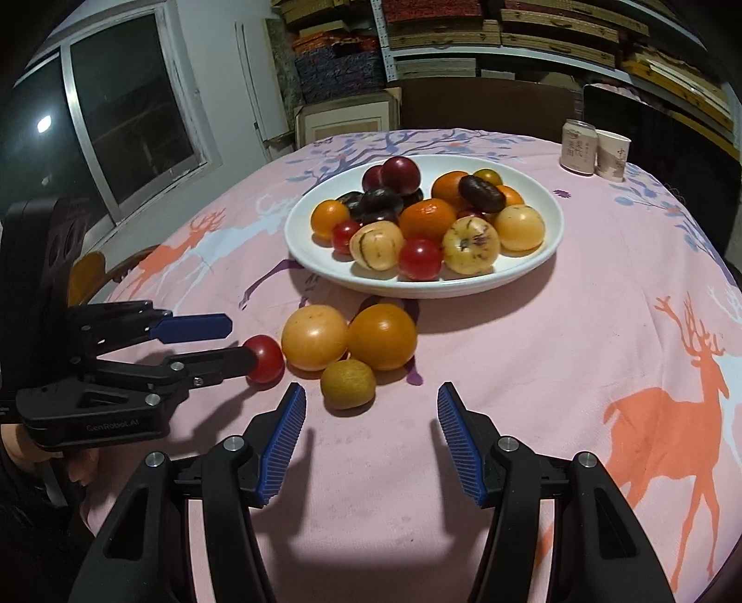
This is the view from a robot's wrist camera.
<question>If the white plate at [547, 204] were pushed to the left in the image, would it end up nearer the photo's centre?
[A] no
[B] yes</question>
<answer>[B]</answer>
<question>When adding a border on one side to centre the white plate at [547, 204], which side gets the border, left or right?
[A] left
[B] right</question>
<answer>[B]</answer>
